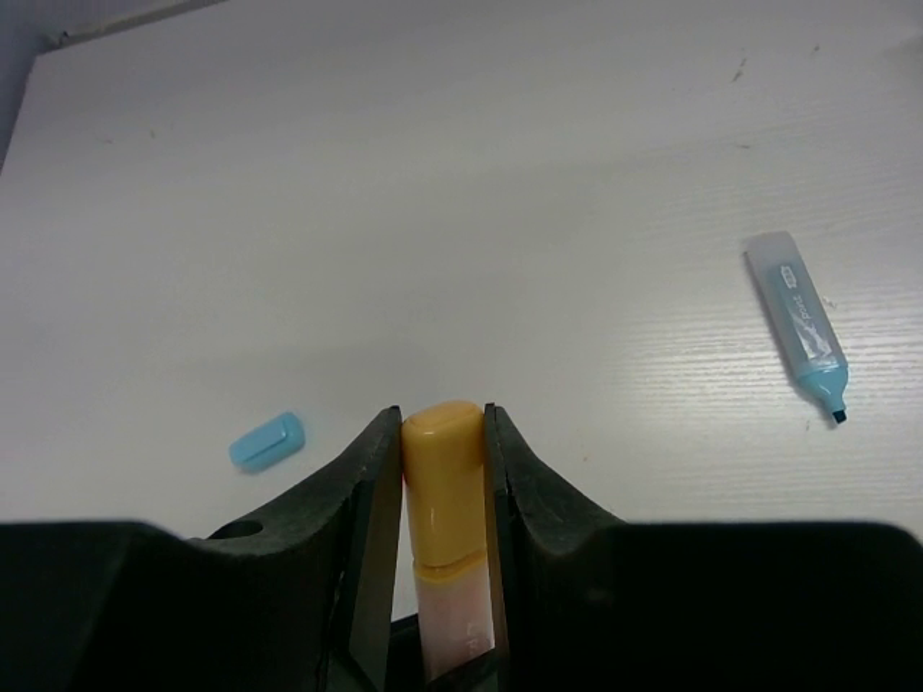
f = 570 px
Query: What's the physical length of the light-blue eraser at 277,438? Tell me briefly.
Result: 4.9 cm or so.
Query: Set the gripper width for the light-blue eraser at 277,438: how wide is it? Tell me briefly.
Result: 2.4 cm or so.
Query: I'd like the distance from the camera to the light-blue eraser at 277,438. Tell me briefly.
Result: Roughly 35.1 cm from the viewpoint.
